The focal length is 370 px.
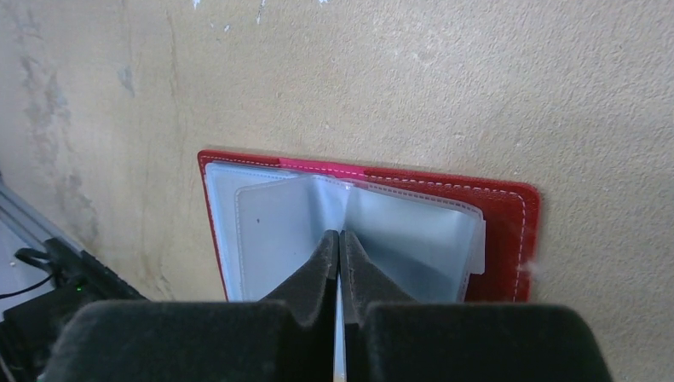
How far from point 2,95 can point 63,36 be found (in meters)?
0.178

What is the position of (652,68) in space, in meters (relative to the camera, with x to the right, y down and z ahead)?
(0.073, -0.028, 0.084)

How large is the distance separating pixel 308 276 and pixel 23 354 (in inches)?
12.77

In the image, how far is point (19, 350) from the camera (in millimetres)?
287

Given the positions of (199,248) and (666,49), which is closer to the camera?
(666,49)

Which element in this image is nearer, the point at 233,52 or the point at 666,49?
the point at 666,49

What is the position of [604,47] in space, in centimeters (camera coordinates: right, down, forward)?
(6.5, -3.5, 8.9)

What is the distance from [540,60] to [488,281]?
7.0 cm

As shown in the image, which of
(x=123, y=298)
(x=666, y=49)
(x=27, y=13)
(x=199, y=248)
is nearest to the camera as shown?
(x=666, y=49)

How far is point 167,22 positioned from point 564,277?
0.200 meters

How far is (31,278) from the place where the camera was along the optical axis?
0.442 m

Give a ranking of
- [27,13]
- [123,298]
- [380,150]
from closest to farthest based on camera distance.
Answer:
[380,150] → [27,13] → [123,298]

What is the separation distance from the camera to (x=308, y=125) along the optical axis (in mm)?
150

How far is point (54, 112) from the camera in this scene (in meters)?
0.300

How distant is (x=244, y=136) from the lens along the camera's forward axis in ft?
0.571

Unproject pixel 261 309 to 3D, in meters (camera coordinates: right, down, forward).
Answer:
(-0.007, 0.011, 0.033)

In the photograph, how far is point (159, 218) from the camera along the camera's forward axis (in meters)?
0.250

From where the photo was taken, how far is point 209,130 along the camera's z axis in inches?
7.43

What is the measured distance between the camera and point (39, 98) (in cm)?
30.9

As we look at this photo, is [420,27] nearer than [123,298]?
Yes

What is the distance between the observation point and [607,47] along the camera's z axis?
8.8cm

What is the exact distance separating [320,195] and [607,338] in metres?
0.107

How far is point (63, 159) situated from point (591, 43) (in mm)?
378
